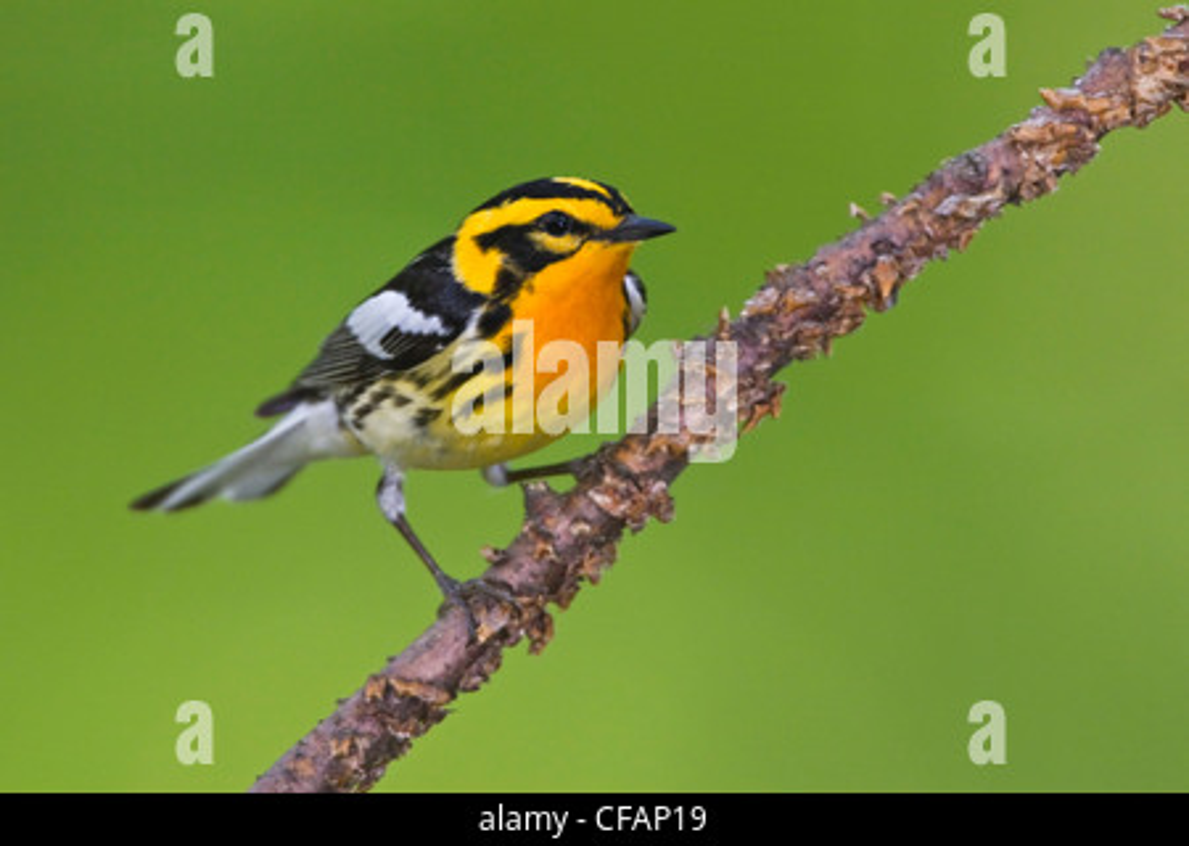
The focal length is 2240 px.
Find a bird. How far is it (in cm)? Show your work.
Pixel: (458, 358)
Edge pixels: (157, 511), (659, 220)
Size in pixels = √((659 - 157)² + (511 - 220)²) = 580 px
Physical size ≈ 10.4 cm
Distance from the camera = focal length × physical size / size in pixels = 2240 × 10.4 / 580 = 40.2 cm
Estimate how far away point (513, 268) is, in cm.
39.5
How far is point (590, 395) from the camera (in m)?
0.40
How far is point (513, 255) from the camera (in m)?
0.40
